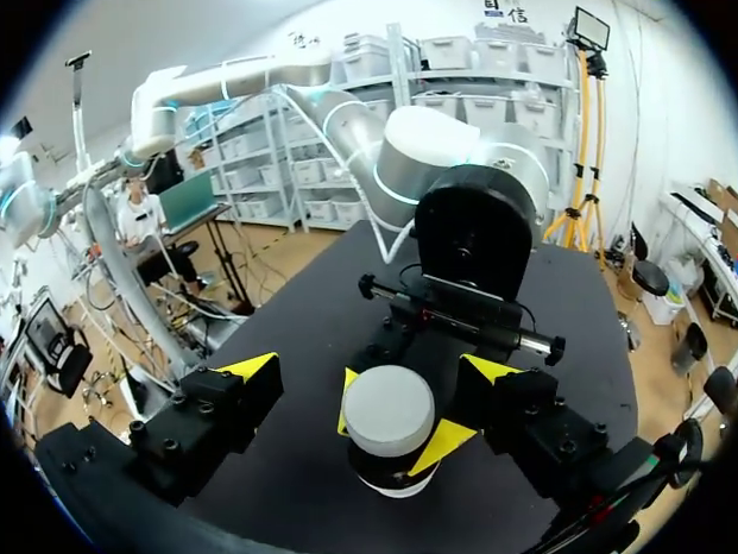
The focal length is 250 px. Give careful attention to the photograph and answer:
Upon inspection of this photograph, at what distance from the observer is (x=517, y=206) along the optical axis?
9.8 cm

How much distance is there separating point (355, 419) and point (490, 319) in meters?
0.094

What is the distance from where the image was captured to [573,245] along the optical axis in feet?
4.296

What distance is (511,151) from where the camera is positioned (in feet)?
0.635

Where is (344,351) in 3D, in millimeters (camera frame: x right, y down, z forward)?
(-38, 112, 364)

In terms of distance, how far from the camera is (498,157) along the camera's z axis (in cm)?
19.5

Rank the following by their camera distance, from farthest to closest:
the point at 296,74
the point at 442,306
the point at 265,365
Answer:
the point at 296,74 → the point at 442,306 → the point at 265,365

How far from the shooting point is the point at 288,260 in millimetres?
2027

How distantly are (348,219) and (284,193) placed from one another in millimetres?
805

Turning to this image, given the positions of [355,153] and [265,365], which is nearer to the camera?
[265,365]

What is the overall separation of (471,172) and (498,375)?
0.096m

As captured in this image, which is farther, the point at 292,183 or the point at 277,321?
the point at 292,183

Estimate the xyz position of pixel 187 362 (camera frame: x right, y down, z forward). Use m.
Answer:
(-0.895, 0.422, 0.943)

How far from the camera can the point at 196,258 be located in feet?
7.930

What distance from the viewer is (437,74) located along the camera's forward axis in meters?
1.155

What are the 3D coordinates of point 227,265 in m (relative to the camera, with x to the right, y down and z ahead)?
(-0.929, -0.071, 1.461)

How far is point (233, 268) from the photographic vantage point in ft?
4.547

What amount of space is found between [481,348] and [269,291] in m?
1.749

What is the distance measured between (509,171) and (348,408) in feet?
0.690

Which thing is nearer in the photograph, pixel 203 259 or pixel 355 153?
pixel 355 153

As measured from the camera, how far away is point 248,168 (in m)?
2.543

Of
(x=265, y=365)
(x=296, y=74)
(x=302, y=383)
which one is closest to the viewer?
(x=265, y=365)

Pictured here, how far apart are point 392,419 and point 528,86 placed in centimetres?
166.1
